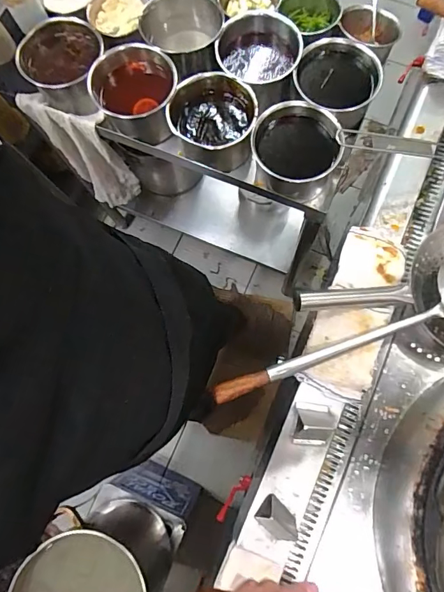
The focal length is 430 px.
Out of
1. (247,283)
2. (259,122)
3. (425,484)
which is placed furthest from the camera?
(247,283)

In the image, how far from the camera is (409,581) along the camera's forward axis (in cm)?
65.9

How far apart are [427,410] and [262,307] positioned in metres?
0.857

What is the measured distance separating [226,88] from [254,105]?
77 mm

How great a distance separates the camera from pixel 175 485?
1278 mm

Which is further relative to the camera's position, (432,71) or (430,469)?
(432,71)

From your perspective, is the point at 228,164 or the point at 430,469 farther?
the point at 228,164

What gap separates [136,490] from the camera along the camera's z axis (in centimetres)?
113.4

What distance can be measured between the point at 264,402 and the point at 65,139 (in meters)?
0.953

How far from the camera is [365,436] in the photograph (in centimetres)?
73.3

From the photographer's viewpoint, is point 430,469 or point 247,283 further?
point 247,283

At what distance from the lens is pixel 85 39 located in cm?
78.1

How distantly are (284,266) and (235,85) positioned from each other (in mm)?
645

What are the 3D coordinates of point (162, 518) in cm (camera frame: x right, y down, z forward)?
(-13.7, 51.8, 106.0)

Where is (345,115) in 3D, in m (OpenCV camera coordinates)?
(0.215, -0.316, 0.706)

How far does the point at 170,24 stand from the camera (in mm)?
801

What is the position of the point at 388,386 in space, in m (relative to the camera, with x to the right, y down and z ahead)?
(0.292, 0.155, 0.743)

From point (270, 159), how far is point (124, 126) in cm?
27.8

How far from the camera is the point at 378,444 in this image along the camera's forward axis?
2.379 feet

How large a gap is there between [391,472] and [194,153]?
0.662 meters

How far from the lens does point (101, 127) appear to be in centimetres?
81.1

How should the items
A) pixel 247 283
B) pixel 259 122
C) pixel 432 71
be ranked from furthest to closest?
pixel 247 283, pixel 432 71, pixel 259 122

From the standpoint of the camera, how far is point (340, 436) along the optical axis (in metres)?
0.733
